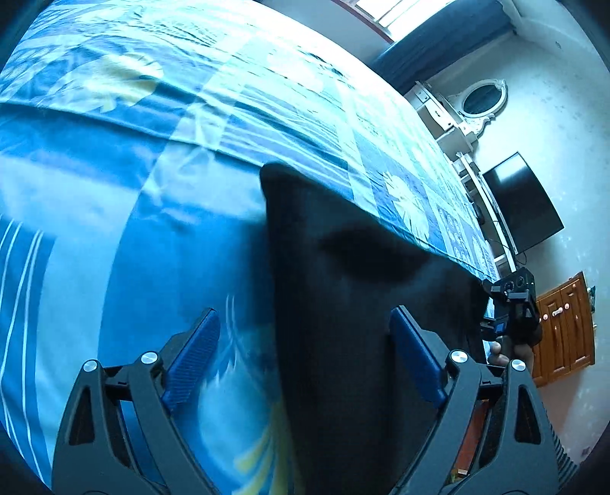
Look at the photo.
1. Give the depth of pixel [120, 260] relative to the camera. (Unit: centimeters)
approx. 9.3 centimetres
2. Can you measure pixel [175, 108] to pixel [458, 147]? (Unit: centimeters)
approx. 259.1 centimetres
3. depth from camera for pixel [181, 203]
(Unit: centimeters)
approx. 12.8 centimetres
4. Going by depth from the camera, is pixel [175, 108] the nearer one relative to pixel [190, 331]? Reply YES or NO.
NO
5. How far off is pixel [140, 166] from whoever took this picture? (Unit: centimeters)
approx. 11.9 centimetres
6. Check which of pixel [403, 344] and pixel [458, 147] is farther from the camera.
pixel [458, 147]
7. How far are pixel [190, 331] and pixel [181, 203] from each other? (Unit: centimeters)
approx. 7.8 centimetres
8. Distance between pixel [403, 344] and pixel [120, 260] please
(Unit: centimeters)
approx. 15.2 centimetres
